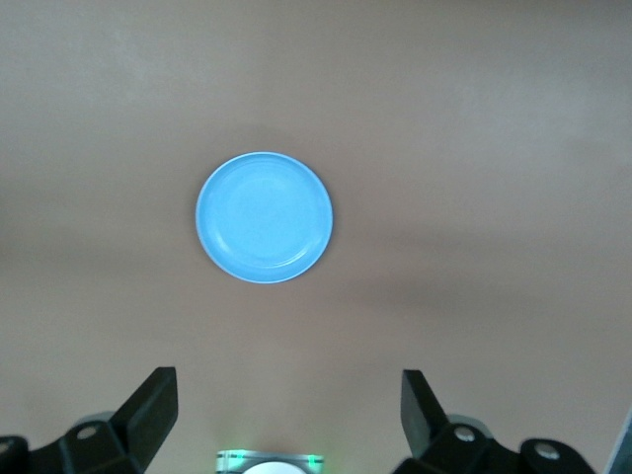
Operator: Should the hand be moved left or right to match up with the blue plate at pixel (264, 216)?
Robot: left
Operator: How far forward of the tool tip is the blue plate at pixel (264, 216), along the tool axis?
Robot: 17 inches
